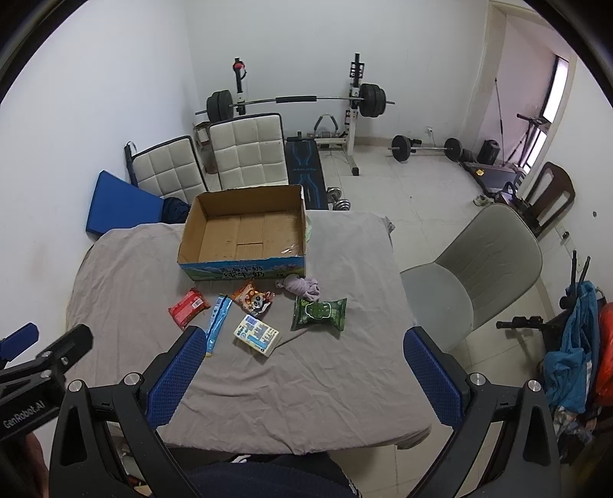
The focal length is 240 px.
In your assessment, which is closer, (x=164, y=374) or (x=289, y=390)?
(x=164, y=374)

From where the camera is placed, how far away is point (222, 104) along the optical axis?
1499 millimetres

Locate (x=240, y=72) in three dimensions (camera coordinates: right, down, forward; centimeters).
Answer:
(-51.5, -150.4, 140.9)

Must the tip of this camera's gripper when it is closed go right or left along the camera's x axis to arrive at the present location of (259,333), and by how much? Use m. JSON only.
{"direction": "left", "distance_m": 0.104}

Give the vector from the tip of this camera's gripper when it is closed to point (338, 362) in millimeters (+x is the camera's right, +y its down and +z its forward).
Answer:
(77, 201, 378)

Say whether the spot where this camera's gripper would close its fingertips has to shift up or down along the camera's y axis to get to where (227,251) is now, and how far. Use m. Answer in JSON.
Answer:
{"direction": "up", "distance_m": 0.060}

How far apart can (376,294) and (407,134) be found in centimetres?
241.5

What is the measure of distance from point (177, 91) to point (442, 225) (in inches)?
94.89

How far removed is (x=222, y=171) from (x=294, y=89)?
48.90 inches

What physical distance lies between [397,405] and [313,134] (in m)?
2.324

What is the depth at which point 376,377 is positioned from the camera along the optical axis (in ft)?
1.581

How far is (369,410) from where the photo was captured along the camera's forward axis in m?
0.440

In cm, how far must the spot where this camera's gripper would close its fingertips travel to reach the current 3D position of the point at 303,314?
43.9

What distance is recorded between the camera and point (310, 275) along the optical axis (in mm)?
636

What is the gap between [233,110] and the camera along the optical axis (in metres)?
1.681

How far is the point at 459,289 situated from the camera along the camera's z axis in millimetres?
901

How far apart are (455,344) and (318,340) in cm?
63.7

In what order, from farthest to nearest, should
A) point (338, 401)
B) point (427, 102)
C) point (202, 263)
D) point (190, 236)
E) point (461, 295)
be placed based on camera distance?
point (427, 102) > point (461, 295) > point (190, 236) > point (202, 263) > point (338, 401)

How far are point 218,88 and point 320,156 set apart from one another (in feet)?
4.028

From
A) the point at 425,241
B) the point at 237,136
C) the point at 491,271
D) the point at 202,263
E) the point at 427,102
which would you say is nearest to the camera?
the point at 202,263

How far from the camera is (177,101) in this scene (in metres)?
1.355

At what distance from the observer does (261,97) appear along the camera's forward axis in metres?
1.786

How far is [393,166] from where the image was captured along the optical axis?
2.127 metres

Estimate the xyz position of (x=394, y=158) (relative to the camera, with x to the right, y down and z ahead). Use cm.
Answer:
(94.7, -106.9, 221.3)

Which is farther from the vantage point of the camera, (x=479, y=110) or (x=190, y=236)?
(x=479, y=110)

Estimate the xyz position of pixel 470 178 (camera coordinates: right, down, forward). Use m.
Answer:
(1.913, -0.937, 2.118)

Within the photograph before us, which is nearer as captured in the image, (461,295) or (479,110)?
(461,295)
